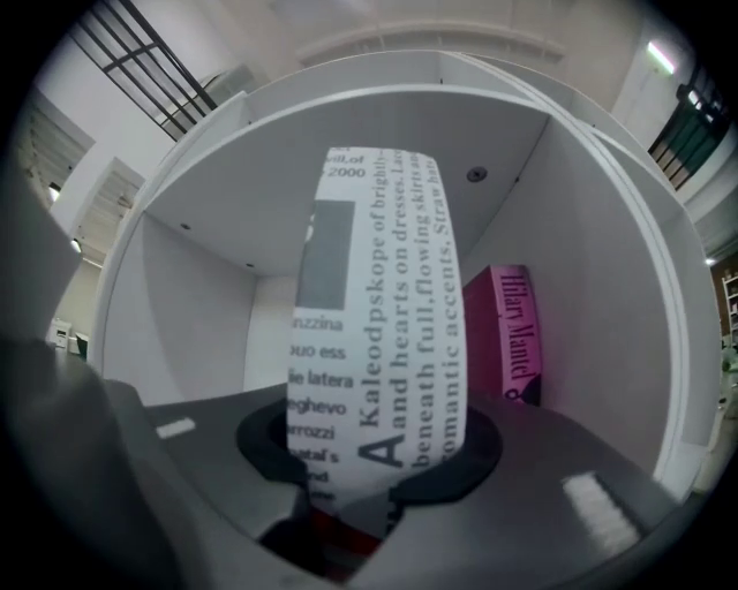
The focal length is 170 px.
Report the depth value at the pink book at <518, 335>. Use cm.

8.5

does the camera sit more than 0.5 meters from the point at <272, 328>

No.

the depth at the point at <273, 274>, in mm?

307

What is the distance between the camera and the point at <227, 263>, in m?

0.251

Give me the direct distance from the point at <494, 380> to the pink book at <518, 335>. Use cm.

3.2

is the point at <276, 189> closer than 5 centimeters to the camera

No.

